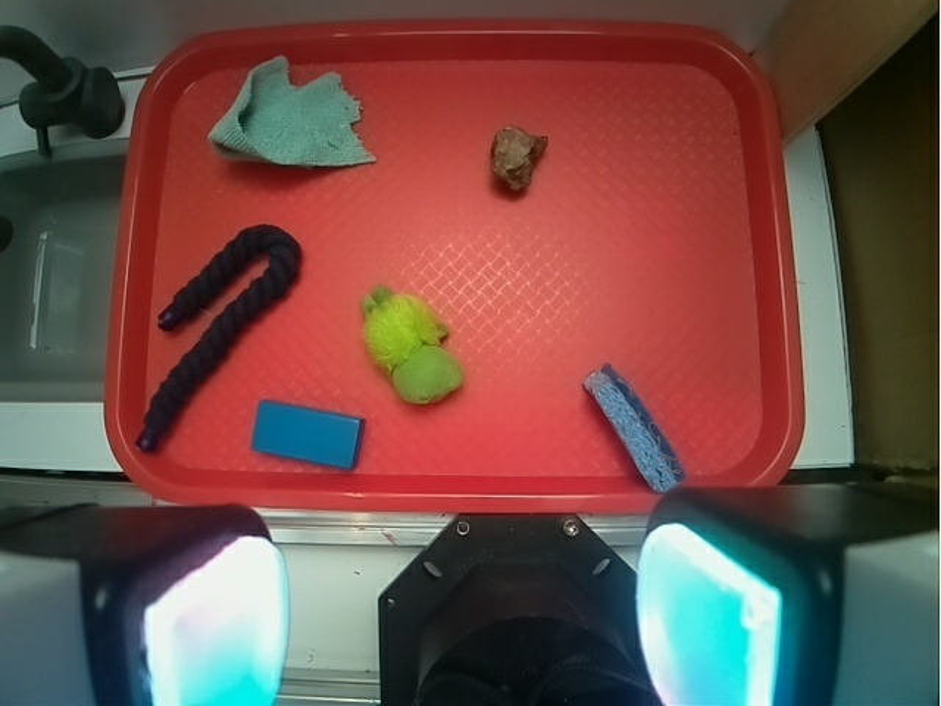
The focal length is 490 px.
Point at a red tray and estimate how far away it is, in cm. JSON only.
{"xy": [456, 477], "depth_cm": 29.3}
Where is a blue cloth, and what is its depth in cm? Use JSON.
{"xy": [291, 115], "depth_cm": 31.1}
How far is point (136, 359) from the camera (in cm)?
30.6
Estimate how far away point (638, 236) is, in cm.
30.8
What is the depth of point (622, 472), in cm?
29.2
